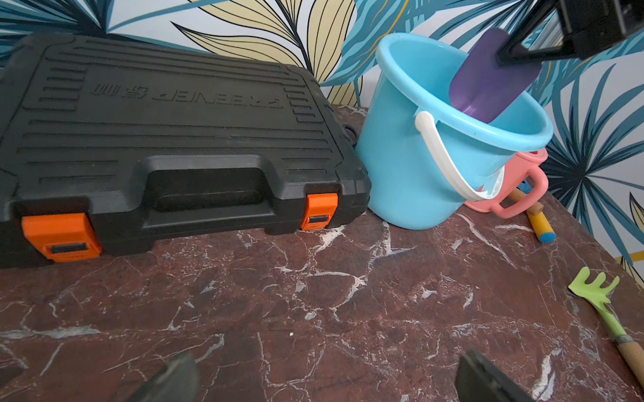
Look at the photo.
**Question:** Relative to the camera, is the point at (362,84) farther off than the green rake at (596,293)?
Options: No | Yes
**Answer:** Yes

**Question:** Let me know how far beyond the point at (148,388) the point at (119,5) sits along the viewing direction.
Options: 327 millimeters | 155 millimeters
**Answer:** 327 millimeters

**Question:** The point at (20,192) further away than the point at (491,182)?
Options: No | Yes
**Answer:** No

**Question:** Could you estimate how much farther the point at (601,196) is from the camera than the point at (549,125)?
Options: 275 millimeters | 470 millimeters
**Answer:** 275 millimeters

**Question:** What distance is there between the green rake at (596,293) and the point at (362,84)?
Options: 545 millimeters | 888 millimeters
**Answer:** 545 millimeters

